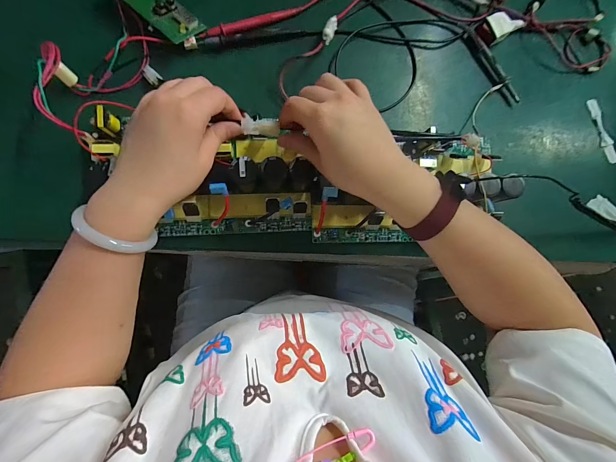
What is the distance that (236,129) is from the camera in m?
0.290

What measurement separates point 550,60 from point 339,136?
39.0 cm

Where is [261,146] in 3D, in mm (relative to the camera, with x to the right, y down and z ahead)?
(-56, -103, 361)

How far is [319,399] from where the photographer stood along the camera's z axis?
222 mm

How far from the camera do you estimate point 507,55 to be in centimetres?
43.0

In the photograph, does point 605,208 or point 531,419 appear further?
point 605,208

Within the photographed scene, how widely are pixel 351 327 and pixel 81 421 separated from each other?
0.212m

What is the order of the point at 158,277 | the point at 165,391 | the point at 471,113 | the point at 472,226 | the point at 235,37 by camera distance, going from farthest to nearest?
the point at 158,277, the point at 471,113, the point at 235,37, the point at 472,226, the point at 165,391

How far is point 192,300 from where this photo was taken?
49.5 centimetres

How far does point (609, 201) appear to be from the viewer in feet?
1.326

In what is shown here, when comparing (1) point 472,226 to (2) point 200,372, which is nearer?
(2) point 200,372

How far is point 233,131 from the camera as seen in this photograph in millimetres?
289

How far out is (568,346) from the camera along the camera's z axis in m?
0.244

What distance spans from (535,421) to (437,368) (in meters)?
0.070

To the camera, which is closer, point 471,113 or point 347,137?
point 347,137

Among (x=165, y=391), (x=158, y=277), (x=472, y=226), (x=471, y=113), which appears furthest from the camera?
(x=158, y=277)

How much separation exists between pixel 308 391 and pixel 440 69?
1.400 feet

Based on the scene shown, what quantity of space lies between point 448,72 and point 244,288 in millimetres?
442

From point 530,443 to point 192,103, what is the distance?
346 mm

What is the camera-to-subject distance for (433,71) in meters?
0.402

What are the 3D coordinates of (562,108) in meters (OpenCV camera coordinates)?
(0.360, -0.173, 0.420)

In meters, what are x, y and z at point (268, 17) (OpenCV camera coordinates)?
(-0.049, -0.265, 0.368)

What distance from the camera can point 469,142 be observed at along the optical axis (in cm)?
35.5
